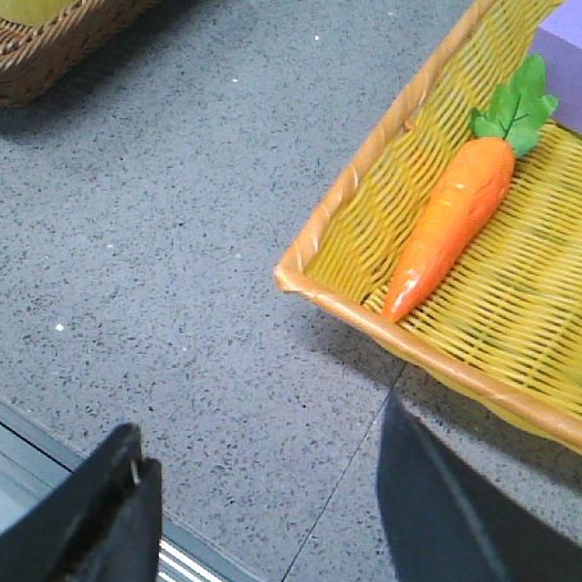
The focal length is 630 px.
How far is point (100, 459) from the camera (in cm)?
9.7
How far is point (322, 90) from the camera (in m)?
0.481
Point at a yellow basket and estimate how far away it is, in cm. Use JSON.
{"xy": [517, 332], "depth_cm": 35.2}
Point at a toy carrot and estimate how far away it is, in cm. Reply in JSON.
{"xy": [474, 182], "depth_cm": 36.7}
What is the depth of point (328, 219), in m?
0.321
